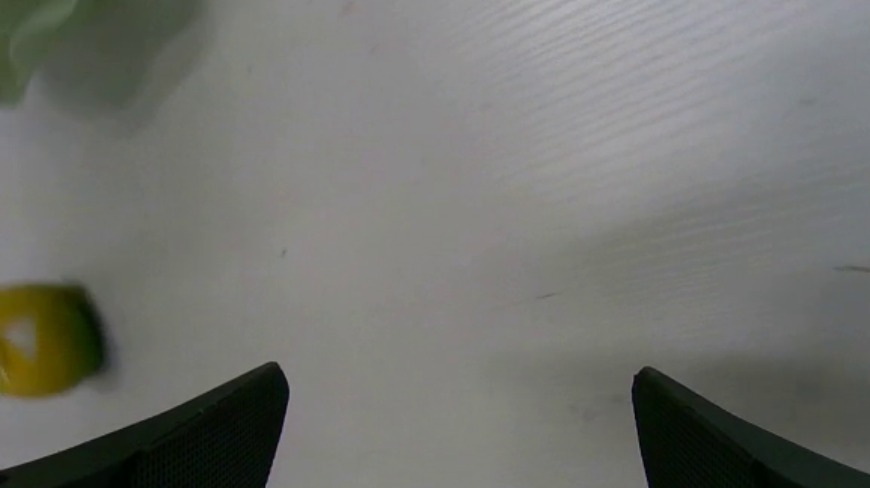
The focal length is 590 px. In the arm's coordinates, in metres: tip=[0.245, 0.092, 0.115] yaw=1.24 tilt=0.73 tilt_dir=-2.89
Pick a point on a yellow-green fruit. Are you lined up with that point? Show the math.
Yellow-green fruit: at (52, 341)
Where the gripper would land, going straight down: (581, 285)
Gap right in the image ~ -0.328 m
Gap up in the image ~ -0.067 m
Image right, in the arm's axes = (cos(yaw), sin(yaw)) = (cos(1.24), sin(1.24)) = (0.325, 0.946)
Image up, in the arm's axes = (-sin(yaw), cos(yaw)) = (-0.946, 0.325)
Move = gap right * image right + gap up * image up = -0.328 * (0.325, 0.946) + (-0.067) * (-0.946, 0.325) = (-0.043, -0.332) m
Goal = tip + move = (0.245, 0.092) + (-0.043, -0.332) = (0.202, -0.240) m
Distance to move = sqrt((-0.043)**2 + (-0.332)**2) = 0.335 m
Lined up (within 0.02 m)? 0.335 >= 0.02, so no
